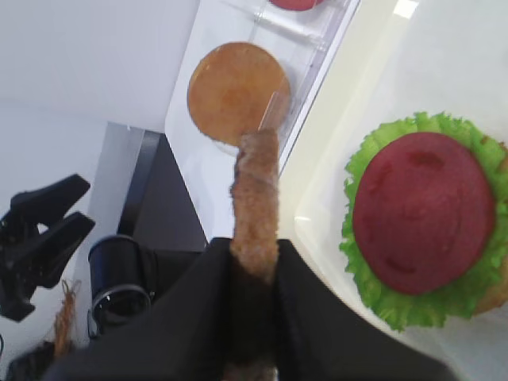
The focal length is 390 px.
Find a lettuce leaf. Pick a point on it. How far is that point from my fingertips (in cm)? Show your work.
Where the fingertips would meet: pixel (254, 257), depth ≈ 12.2 cm
Lettuce leaf: pixel (427, 309), depth ≈ 19.2 cm
Forward = object depth − fingertip depth = 19.2 − 12.2 = 7.0 cm
Right of the fingertips ≈ 8.4 cm
Down from the fingertips ≈ 3.9 cm
Straight-line distance = √(forward² + right² + down²) = √(7.0² + 8.4² + 3.9²) = 11.6 cm
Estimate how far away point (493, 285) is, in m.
0.166
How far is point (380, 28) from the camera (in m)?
0.282
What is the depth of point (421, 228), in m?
0.194
